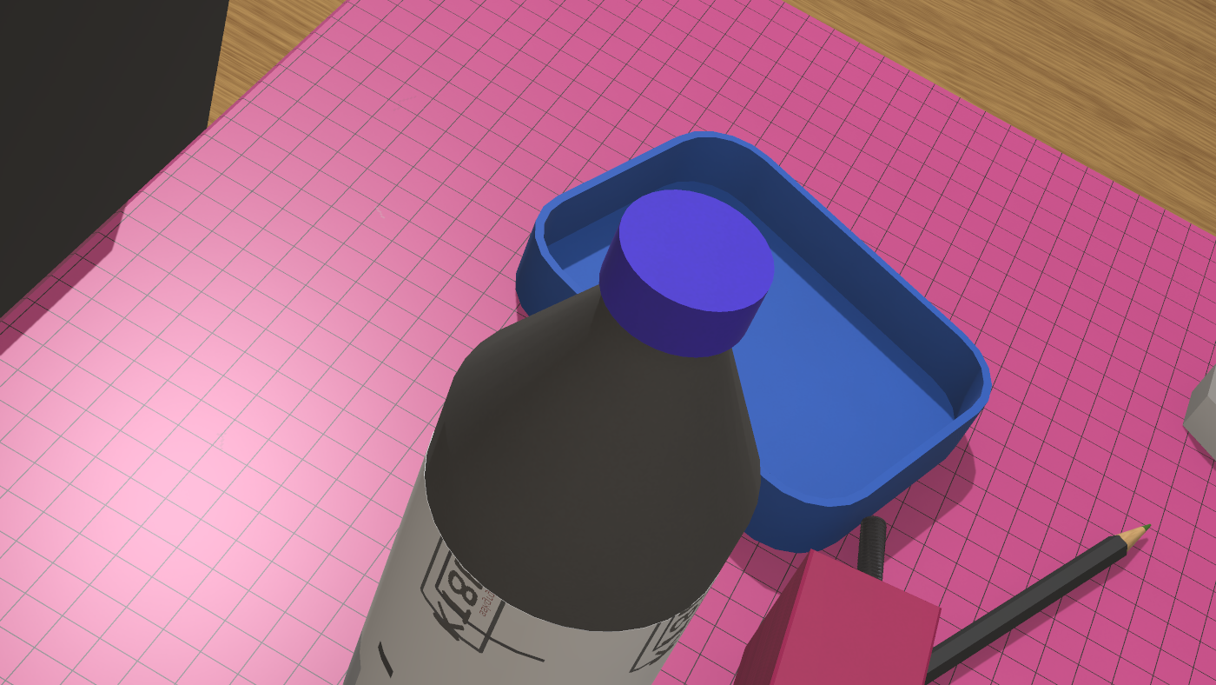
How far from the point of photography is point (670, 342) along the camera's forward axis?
0.329 m

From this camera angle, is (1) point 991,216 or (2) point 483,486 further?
(1) point 991,216

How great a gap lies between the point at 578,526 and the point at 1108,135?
5.744ft

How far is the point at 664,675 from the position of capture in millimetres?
505

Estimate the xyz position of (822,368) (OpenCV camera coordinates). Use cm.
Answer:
(7.0, 0.8, 59.6)

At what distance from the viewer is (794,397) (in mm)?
584

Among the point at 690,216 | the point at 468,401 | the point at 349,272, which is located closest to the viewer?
the point at 690,216

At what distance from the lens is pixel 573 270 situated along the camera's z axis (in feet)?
1.942

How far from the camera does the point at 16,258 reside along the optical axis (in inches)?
31.58

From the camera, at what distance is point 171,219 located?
1.837 ft

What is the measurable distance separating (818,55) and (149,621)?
0.364 m

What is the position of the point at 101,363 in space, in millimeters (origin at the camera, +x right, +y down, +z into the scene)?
(-145, 6, 518)

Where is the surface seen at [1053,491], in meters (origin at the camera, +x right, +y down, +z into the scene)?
(0.146, 0.049, 0.595)

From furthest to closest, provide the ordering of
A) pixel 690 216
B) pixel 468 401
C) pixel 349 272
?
1. pixel 349 272
2. pixel 468 401
3. pixel 690 216

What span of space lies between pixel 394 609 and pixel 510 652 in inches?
1.47

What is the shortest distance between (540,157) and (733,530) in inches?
11.19

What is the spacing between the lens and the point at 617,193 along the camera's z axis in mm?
606

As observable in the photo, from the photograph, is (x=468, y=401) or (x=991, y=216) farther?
(x=991, y=216)

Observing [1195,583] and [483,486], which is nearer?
[483,486]

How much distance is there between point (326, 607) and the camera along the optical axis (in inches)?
19.21

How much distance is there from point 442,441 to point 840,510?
197 mm

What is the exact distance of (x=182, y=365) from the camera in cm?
52.6

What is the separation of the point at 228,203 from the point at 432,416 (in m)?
0.099
